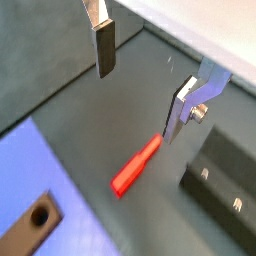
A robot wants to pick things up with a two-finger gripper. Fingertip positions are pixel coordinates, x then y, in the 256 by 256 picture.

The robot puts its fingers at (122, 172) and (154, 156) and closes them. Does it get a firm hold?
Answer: No

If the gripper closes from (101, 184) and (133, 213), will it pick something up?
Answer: No

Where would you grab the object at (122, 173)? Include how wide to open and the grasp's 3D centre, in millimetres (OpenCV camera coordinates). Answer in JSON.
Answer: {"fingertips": [[130, 155], [147, 176]], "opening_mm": 39, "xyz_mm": [22, 44, 253]}

